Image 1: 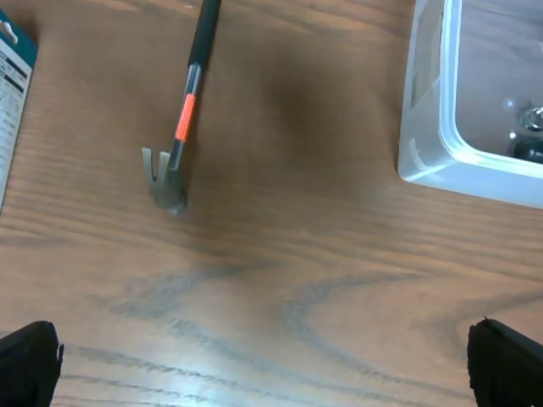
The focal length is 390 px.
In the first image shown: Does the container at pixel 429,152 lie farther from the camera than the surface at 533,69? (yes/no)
No.
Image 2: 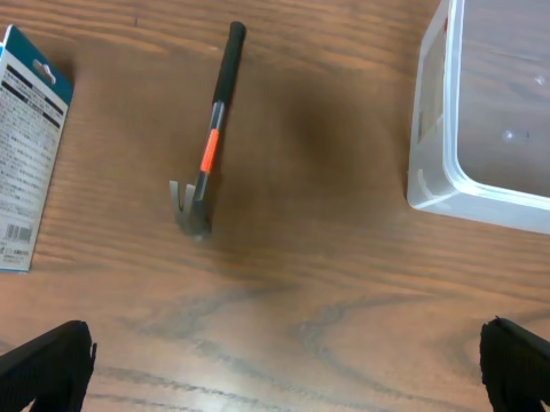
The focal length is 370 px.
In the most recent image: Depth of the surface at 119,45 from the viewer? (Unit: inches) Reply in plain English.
Roughly 12.6 in.
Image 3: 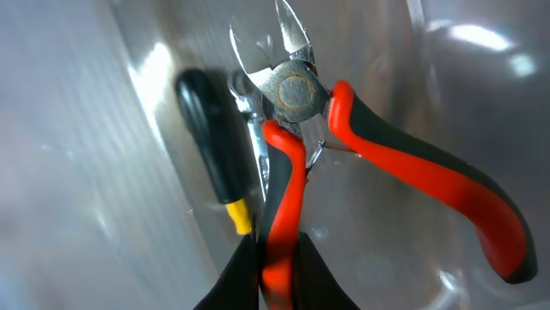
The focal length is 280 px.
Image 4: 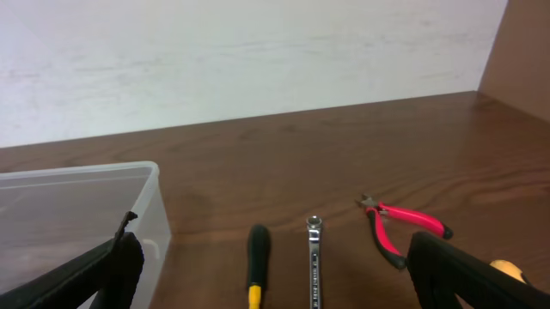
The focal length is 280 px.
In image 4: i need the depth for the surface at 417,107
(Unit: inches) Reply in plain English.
The camera is 23.8 in from the surface at 417,107.
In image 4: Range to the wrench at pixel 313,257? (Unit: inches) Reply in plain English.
Estimated at 11.5 in.
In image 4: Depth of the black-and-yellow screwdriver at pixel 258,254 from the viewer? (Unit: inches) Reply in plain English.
About 11.5 in.
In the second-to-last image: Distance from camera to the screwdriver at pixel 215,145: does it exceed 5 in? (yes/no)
Yes.
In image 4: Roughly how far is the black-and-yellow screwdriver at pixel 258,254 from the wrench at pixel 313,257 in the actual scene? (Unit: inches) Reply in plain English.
It's about 2.3 in.
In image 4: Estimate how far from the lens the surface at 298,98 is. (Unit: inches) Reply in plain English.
Maybe 23.7 in.
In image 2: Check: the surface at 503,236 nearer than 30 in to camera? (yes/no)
Yes.
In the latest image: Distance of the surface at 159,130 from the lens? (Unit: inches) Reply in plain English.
It's 23.8 in away.
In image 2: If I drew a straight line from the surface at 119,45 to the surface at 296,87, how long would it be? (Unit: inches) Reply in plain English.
approx 6.0 in
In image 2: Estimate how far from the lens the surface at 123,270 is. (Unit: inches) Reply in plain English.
It's about 10.9 in away.
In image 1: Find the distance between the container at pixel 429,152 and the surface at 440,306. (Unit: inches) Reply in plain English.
4.7 in
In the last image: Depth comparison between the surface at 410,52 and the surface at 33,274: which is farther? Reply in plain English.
The surface at 410,52 is further away.
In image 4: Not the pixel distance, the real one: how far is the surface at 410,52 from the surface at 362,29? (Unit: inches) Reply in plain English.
Around 4.9 in, point to point.
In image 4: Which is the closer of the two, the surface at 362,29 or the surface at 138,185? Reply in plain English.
It looks like the surface at 138,185 is nearer.
